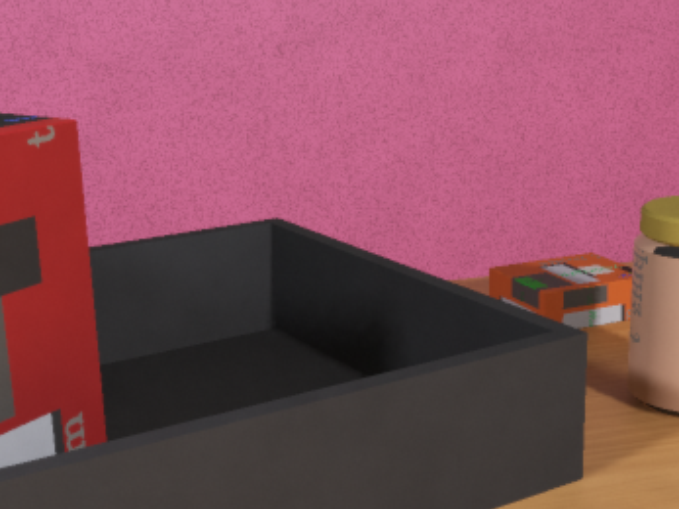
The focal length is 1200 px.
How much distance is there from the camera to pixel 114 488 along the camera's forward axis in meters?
0.44

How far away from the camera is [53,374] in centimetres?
47.7

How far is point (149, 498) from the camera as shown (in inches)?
17.71

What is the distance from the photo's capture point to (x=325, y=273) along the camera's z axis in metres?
0.74

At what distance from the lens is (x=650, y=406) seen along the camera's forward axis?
2.131 ft

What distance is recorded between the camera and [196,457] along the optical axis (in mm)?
457

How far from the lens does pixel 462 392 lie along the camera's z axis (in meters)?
0.52
